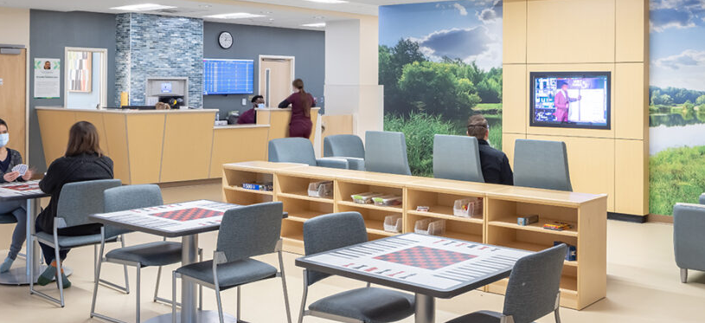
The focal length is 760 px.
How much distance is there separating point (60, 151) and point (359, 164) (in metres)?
5.63

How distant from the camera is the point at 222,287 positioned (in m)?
4.27

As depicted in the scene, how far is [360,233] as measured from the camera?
4.21 meters

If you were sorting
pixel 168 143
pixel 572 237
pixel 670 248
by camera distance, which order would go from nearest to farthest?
pixel 572 237 < pixel 670 248 < pixel 168 143

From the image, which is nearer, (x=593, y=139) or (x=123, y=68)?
(x=593, y=139)

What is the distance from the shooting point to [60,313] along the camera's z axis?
5.23 m

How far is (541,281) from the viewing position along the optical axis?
3167mm

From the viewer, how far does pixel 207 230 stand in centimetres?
452

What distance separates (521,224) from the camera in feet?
17.7

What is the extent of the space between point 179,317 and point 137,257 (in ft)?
1.59

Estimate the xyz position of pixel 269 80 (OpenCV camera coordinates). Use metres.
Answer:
(-1.69, -1.65, 15.79)

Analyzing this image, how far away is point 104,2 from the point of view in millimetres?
11032

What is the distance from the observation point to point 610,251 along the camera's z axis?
6.83m

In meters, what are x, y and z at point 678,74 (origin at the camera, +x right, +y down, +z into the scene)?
(3.54, -0.94, 8.02)

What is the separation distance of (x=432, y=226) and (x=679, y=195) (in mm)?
3739

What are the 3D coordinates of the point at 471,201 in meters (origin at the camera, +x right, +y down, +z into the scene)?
(0.90, 0.30, 5.73)

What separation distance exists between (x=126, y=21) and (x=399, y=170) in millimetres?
7607

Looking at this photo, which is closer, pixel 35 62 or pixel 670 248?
pixel 670 248

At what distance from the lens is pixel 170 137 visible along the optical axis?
36.4 feet

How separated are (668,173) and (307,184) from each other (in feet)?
13.1

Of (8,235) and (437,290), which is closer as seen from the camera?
(437,290)

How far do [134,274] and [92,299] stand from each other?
3.11ft

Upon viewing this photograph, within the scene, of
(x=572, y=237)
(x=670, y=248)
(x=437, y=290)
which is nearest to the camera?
(x=437, y=290)
